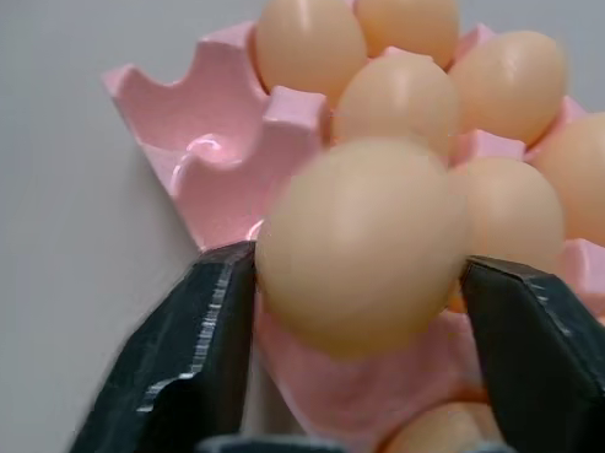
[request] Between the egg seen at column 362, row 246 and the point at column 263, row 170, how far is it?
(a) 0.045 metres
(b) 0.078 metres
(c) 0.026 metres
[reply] b
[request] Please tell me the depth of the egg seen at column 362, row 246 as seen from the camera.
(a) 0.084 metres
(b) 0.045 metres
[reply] a
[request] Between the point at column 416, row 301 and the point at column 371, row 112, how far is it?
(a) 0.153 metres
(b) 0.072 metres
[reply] b
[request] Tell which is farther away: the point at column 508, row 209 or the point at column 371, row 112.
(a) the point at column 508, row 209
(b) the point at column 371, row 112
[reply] b
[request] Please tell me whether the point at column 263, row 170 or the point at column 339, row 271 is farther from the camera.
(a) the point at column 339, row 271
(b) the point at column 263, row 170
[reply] b
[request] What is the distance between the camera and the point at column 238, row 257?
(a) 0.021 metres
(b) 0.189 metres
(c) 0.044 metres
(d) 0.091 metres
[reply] d
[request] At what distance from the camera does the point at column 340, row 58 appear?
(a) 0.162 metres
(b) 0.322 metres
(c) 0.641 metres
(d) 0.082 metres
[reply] a
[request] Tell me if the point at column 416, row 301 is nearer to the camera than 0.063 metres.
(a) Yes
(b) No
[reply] b
